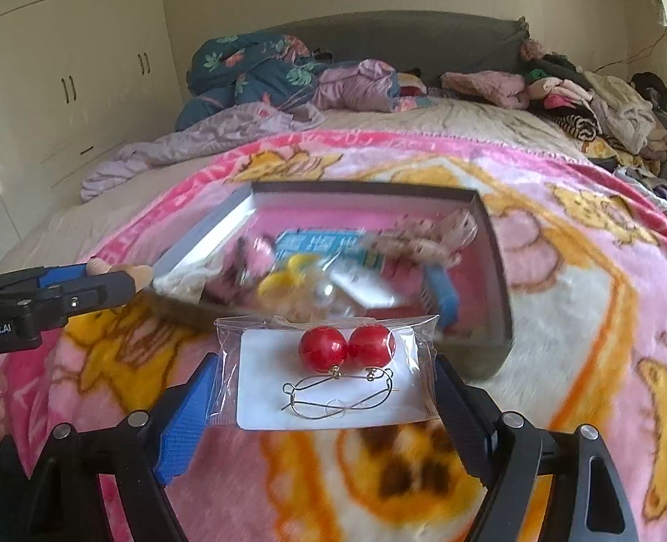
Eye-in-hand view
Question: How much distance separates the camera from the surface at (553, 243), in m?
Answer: approximately 0.28 metres

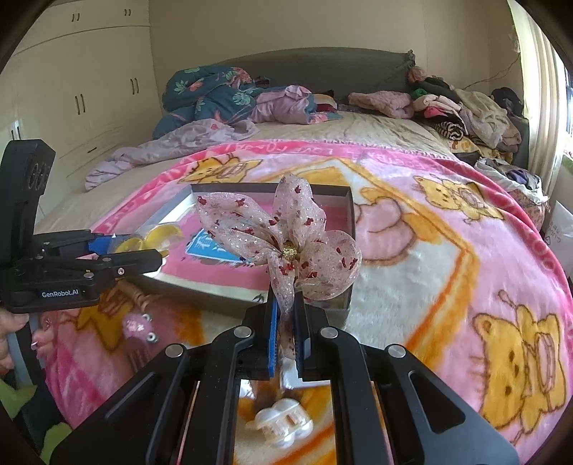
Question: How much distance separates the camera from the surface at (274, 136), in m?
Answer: approximately 0.87 metres

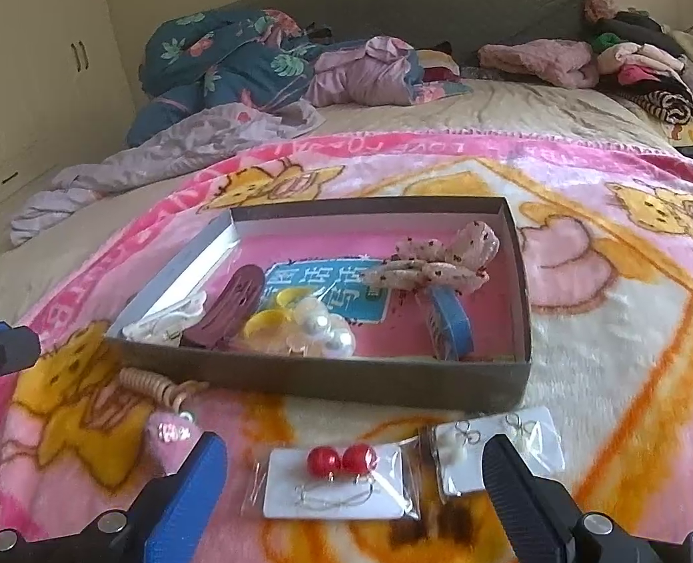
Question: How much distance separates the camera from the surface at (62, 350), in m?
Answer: approximately 0.35 metres

